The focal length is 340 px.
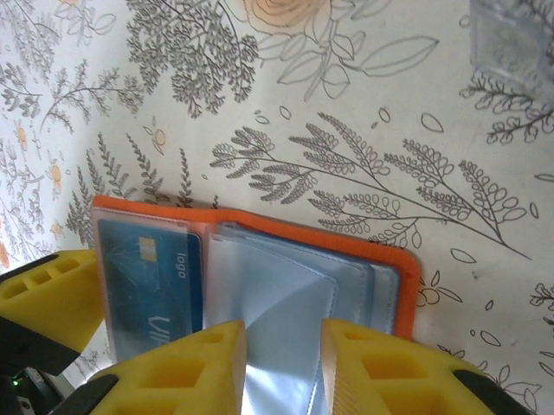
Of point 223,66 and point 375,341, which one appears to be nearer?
point 375,341

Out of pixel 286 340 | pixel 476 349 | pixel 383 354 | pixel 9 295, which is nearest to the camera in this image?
pixel 383 354

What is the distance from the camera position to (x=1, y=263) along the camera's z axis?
35.7 cm

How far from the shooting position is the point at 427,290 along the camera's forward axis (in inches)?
3.89

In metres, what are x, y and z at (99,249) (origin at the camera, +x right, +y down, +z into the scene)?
(-0.086, 0.020, 0.159)

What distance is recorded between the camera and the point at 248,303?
12.8cm

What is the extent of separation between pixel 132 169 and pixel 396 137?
0.14 meters

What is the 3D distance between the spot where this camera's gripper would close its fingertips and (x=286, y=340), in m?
0.03

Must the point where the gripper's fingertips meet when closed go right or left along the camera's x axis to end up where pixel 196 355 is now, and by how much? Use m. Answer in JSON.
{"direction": "left", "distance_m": 0.019}

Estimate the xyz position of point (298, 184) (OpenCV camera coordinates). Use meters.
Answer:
(0.007, -0.008, 0.118)

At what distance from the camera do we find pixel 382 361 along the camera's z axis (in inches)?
2.82

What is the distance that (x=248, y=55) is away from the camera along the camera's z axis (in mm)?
121

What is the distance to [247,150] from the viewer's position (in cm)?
12.9

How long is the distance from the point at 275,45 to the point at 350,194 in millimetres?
56

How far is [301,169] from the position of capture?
0.383 feet

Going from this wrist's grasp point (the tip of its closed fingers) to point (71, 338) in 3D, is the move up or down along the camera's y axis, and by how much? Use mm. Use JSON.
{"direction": "down", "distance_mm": 35}

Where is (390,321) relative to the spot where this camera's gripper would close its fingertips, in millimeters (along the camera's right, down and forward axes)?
(33, -1, 10)

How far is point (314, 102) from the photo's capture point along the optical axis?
0.358 ft

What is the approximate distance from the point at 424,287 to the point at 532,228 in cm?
3.2

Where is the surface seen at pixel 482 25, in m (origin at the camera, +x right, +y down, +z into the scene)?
(0.048, -0.043, 0.080)

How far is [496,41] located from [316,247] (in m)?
0.08

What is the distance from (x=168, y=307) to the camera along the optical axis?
0.15m

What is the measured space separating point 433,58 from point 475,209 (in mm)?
41

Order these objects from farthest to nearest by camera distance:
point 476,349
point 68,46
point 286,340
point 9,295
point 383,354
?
point 68,46
point 9,295
point 286,340
point 476,349
point 383,354

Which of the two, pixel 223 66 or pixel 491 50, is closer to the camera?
pixel 491 50

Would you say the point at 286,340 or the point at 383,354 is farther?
the point at 286,340

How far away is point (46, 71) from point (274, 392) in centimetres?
23.4
